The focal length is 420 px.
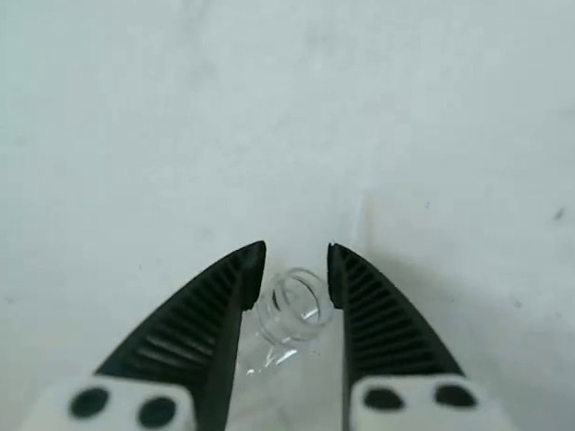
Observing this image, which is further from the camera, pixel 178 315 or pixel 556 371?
pixel 556 371

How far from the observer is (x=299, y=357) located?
0.166m

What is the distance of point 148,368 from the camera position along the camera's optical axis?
0.289 ft

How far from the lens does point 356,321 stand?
9.9cm

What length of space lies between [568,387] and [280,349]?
99 millimetres

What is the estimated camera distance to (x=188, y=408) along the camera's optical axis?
0.247 ft

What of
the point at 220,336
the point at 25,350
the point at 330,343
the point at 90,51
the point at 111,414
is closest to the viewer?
the point at 111,414

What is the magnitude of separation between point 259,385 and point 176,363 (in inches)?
3.85

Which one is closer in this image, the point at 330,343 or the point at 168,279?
the point at 330,343

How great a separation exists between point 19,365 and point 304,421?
18.9cm

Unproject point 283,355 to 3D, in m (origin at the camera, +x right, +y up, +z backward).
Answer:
(-0.001, -0.056, -0.169)

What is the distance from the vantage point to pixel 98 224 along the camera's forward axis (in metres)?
0.205

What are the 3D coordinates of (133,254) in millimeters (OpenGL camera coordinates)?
(-72, -18, -198)

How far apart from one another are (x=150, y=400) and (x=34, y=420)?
1.9 centimetres

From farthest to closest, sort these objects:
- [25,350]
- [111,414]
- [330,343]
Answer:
[25,350], [330,343], [111,414]

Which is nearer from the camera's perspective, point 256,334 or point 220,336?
point 220,336

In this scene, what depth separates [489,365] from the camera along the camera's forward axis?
0.452 ft

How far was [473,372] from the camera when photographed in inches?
5.52

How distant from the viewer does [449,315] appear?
14.0cm

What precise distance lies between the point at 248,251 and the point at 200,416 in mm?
58

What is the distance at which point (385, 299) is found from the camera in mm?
104

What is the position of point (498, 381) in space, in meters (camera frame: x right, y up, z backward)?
(0.070, -0.055, -0.138)
